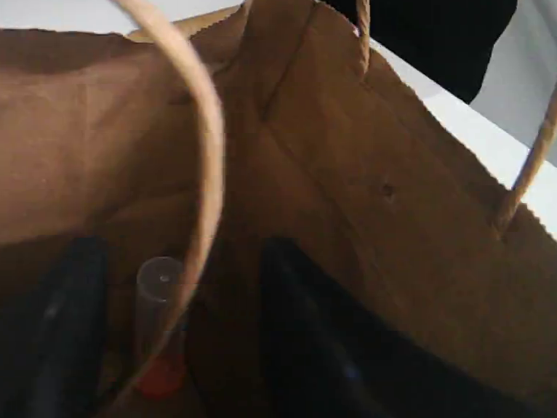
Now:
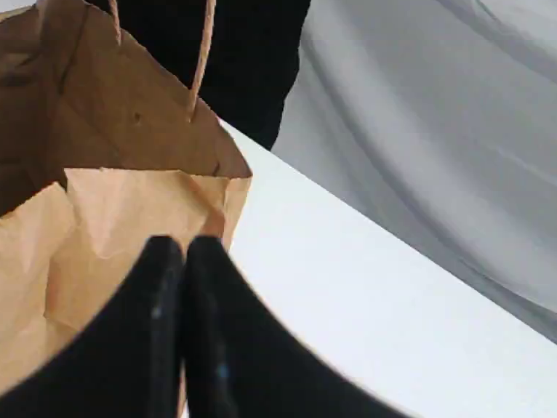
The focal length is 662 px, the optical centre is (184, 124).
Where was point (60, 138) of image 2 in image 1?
[261, 176]
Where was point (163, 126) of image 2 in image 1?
[442, 218]
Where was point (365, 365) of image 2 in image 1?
out of view
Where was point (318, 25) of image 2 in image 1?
out of view
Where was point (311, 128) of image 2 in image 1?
[523, 72]
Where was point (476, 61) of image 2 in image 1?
out of view
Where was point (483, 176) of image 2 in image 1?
out of view
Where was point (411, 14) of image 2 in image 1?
out of view
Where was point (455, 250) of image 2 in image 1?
out of view
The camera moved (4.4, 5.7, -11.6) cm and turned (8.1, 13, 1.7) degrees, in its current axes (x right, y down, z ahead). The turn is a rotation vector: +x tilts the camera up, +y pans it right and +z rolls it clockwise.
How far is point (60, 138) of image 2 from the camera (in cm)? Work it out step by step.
Same point in image 1: (261, 176)
Lens distortion: small
Without the rotation = (261, 176) rotated by (-8.1, -13, -1.7) degrees = (113, 272)
Disparity in y = 272 - 138 = 134 px
Pixels from centre = 272 - 124 = 148 px
Depth = (focal length · move down - pixels from centre · move ahead) / disparity = (662 · 5.7 - 148 · (-11.6)) / 134 = (3773.4 - (-1716.8)) / 134 = 5490.2 / 134 = 41.0 cm
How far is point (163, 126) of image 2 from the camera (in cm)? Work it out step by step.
Same point in image 1: (442, 218)
Lens distortion: small
Without the rotation = (442, 218) rotated by (-8.1, -13, -1.7) degrees = (289, 302)
Disparity in y = 302 - 126 = 176 px
Pixels from centre = 302 - 124 = 178 px
Depth = (focal length · move down - pixels from centre · move ahead) / disparity = (662 · 5.7 - 178 · (-11.6)) / 176 = (3773.4 - (-2064.8)) / 176 = 5838.2 / 176 = 33.2 cm
